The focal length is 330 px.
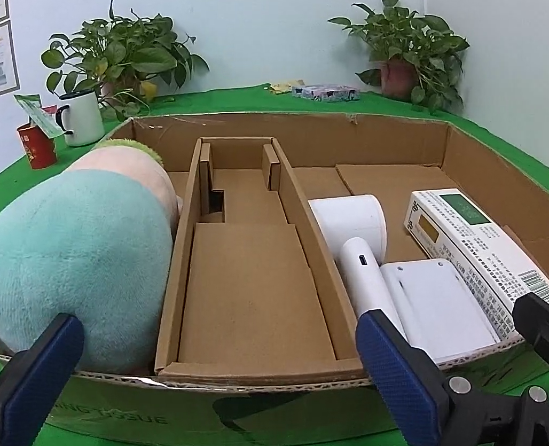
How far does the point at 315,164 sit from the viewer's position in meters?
0.432

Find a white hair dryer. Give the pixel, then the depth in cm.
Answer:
(356, 234), 21.7 cm

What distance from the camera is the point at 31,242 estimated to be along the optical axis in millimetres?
95

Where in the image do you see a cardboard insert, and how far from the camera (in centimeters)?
(245, 275), 17.5 centimeters

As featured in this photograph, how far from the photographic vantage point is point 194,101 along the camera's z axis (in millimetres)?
928

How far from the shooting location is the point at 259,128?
1.328 ft

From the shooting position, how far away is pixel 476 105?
83.4 centimetres

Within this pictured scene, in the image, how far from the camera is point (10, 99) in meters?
0.992

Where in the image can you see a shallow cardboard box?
[292,127]

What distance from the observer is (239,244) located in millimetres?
200

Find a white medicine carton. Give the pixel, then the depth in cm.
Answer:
(480, 253), 20.9 cm

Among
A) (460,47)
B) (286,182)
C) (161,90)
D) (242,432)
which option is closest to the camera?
(242,432)

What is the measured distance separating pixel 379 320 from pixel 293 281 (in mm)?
77

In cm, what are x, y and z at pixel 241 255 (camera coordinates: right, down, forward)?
(-1.9, 1.9, 19.1)

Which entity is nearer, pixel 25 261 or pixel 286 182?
pixel 25 261

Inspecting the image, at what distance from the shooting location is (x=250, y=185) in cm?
30.4

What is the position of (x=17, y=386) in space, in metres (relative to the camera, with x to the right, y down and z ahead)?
(-0.060, 0.041, 0.055)

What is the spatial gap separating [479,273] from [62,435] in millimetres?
279

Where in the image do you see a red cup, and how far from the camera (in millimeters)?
(36, 145), 456 millimeters

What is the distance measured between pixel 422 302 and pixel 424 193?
13.0 cm

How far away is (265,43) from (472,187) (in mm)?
932

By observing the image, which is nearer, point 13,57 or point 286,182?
point 286,182

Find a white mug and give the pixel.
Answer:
(81, 116)
